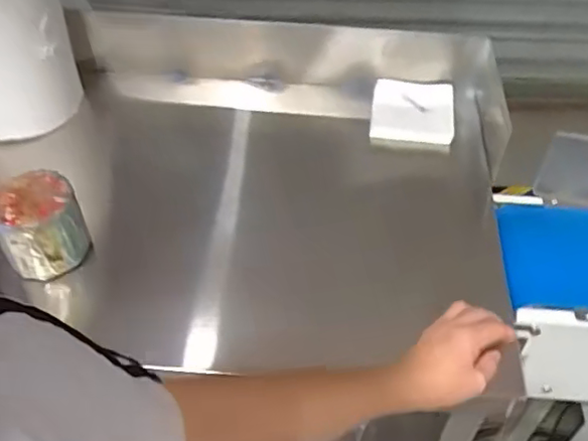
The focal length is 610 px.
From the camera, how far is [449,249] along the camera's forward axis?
1.045 meters

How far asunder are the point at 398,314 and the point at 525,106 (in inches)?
67.09

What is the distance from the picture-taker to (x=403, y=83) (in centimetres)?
93.7

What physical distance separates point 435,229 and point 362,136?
22.7 centimetres

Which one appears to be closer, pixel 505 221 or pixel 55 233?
pixel 55 233

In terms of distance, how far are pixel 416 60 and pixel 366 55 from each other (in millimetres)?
78

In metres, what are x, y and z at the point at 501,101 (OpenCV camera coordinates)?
(0.320, -0.183, 0.935)

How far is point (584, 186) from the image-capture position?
0.785 meters

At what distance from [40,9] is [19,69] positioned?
0.081 meters

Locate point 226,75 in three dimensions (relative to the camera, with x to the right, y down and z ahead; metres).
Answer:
(-0.107, -0.231, 0.978)

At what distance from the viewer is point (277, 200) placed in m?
0.980

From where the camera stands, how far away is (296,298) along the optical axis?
1.158 m

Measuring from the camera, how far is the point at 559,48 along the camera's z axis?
2.229m

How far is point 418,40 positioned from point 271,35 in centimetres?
22.3

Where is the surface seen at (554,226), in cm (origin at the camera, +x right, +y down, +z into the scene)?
(35.8, 0.8, 83.6)

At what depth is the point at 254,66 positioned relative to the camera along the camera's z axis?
0.946 metres

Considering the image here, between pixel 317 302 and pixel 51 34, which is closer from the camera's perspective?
pixel 51 34

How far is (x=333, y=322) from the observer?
3.924ft

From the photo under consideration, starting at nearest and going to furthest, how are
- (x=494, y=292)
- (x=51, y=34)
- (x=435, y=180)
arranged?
(x=51, y=34), (x=435, y=180), (x=494, y=292)

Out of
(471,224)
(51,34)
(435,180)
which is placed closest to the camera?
(51,34)

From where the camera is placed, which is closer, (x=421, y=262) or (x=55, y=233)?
(x=55, y=233)

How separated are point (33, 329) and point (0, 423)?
0.155ft

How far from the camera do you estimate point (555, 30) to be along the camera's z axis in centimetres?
216.2
